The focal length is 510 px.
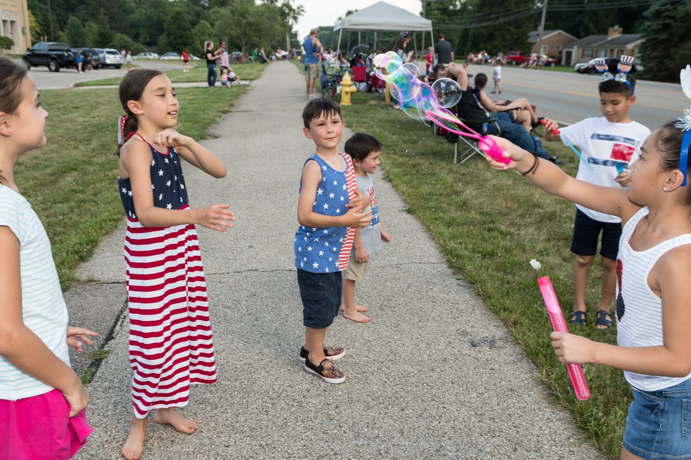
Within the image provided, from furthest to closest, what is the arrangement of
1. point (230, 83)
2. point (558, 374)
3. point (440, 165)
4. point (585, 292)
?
point (230, 83) → point (440, 165) → point (585, 292) → point (558, 374)

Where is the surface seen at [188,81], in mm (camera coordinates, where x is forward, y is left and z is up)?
(23688, 7292, 6928)

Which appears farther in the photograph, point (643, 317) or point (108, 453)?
point (108, 453)

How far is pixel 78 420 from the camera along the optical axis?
1591 millimetres

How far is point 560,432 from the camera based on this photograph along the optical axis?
258 centimetres

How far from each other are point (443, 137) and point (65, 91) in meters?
15.3

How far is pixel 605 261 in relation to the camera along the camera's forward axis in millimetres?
3697

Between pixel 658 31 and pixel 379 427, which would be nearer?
pixel 379 427

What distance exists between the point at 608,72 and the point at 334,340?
2946 millimetres

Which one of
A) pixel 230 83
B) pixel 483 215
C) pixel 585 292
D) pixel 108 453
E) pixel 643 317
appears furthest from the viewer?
pixel 230 83

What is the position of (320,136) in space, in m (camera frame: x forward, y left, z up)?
(2.79, 0.14, 0.51)

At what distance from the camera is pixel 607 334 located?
3506 millimetres

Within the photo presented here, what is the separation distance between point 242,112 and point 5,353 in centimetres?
1277

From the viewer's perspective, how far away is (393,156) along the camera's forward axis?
8.59m

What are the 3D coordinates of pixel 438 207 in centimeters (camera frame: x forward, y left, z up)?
(601, -109, 27)

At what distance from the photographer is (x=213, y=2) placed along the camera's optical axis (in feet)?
256

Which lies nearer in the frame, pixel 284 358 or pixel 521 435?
pixel 521 435

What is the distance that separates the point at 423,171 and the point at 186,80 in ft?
63.7

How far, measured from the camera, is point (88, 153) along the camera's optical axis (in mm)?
8680

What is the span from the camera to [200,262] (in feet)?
8.14

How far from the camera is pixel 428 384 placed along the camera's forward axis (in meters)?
2.97

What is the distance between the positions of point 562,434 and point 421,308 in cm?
147

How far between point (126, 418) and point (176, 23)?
81.9 meters
